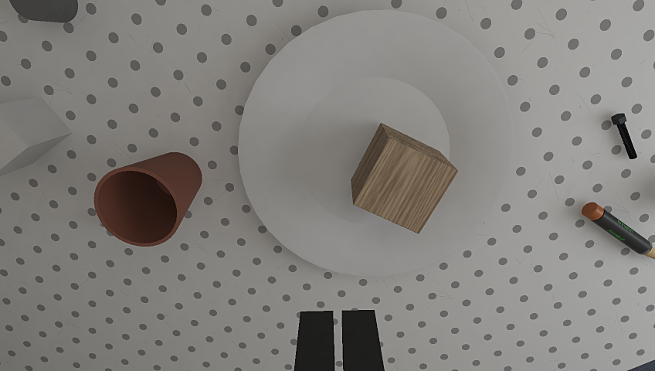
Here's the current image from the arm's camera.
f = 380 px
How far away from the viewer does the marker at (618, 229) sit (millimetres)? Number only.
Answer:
350
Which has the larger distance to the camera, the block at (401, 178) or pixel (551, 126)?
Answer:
pixel (551, 126)
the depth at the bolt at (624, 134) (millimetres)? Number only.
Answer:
327
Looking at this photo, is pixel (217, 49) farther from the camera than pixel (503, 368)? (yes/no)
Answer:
No.
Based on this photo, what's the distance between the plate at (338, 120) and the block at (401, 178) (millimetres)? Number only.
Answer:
83
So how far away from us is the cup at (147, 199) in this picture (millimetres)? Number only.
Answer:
339
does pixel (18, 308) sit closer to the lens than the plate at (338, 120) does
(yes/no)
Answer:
No.
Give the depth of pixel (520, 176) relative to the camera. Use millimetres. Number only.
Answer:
350
